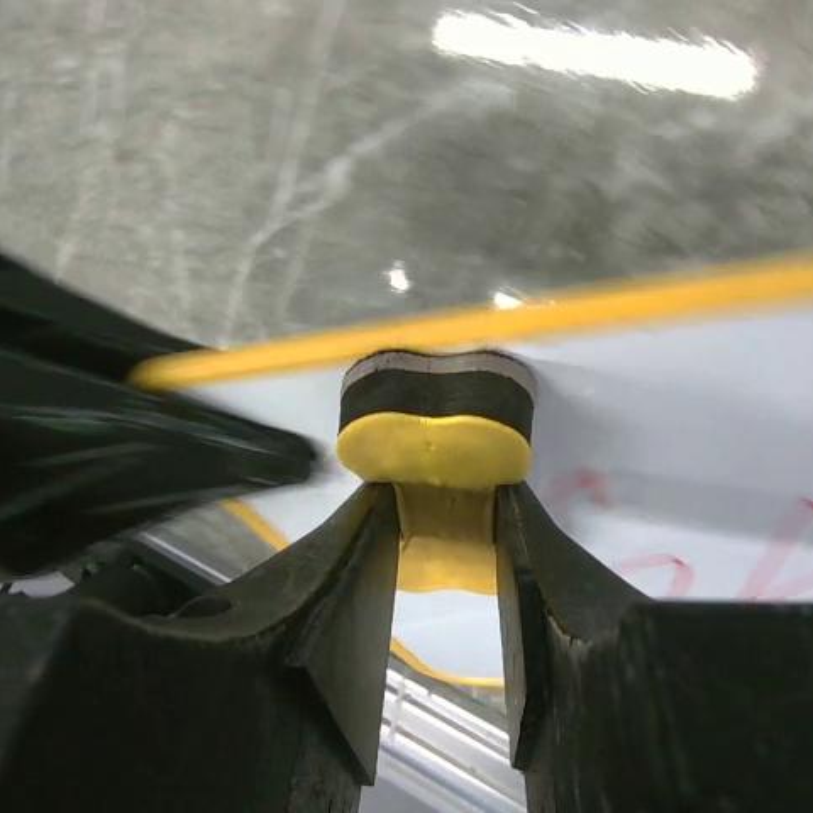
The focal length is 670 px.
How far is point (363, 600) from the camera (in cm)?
9.6
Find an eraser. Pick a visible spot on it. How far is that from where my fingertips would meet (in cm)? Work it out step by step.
Where the fingertips would meet: pixel (448, 485), depth ≈ 14.9 cm
Eraser: pixel (434, 425), depth ≈ 11.9 cm
Forward = object depth − fingertip depth = 11.9 − 14.9 = -3.0 cm
Right of the fingertips ≈ -0.1 cm
Down from the fingertips ≈ -1.4 cm
Total distance = √(forward² + right² + down²) = √((-3.0)² + (-0.1)² + (-1.4)²) = 3.3 cm
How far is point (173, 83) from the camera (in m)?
0.334
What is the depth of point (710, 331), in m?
0.110
